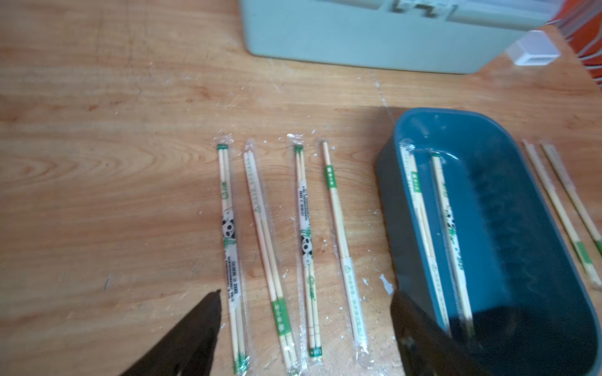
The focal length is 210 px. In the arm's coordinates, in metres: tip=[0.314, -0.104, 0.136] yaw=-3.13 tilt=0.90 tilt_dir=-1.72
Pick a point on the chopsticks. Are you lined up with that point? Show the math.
Chopsticks: pixel (306, 248)
Spot straight below the gripper: (279, 291)
Error right in the picture ≈ 0.025 m
Error up in the picture ≈ 0.038 m
Picture right, in the arm's axes = (cos(yaw), sin(yaw)) = (cos(-3.13), sin(-3.13)) = (-1.000, -0.012)
Picture up, in the arm's axes = (-sin(yaw), cos(yaw)) = (0.012, -1.000)
Move = error right × picture right + error up × picture up = 0.025 × (-1.000, -0.012) + 0.038 × (0.012, -1.000) = (-0.025, -0.038) m
New position = tip + move = (0.314, -0.104) + (-0.025, -0.038) = (0.289, -0.142) m
Distance to move = √((-0.025)² + (-0.038)²) = 0.045 m
Lined up (within 0.02 m)? 0.045 ≥ 0.02, so no
